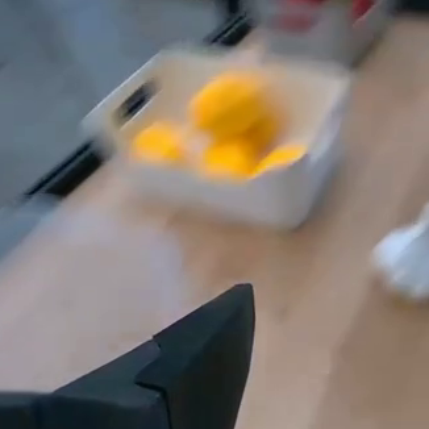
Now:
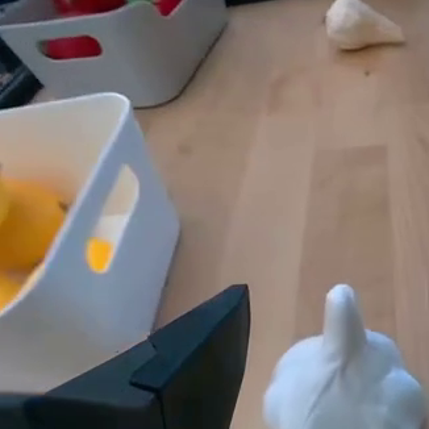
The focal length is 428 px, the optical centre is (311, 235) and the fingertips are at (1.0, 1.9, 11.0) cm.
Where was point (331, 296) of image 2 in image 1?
out of view
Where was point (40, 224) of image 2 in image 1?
[269, 128]
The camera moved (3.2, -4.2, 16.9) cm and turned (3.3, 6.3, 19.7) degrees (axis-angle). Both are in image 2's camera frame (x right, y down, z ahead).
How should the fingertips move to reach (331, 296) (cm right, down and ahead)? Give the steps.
Match in image 1: out of view, so can't triangulate
Depth ≈ 12.6 cm
Right of the camera = (x - centre x) × depth / focal length = (331 - 311) × 12.6 / 428 = 0.6 cm
Down from the camera = (y - centre y) × depth / focal length = (296 - 235) × 12.6 / 428 = 1.8 cm
Offset = (right, down, depth) - fingertips = (0.6, 1.8, 12.6) - (1.0, 1.9, 11.0) = (-0.4, -0.1, 1.6) cm
Between the fingers? no
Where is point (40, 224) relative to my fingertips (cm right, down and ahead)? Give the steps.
Match in image 1: (269, 128)
Lens distortion: small
Without the rotation = (269, 128) rotated by (-3.3, -6.3, -19.7) degrees = (192, 180)
Parallax in x = 192 - 40 = 152 px
Pixels from centre = 192 - 311 = -119 px
Depth = (focal length × move right - pixels from centre × move ahead) / parallax = (428 × 3.2 - (-119) × 16.9) / 152 = (1369.6 - (-2011.1)) / 152 = 3380.7 / 152 = 22.2 cm
Right of the camera = (x - centre x) × depth / focal length = (40 - 311) × 22.2 / 428 = -14.1 cm
Down from the camera = (y - centre y) × depth / focal length = (224 - 235) × 22.2 / 428 = -0.6 cm
Offset = (right, down, depth) - fingertips = (-14.1, -0.6, 22.2) - (1.0, 1.9, 11.0) = (-15.1, -2.5, 11.2) cm
Between the fingers? no
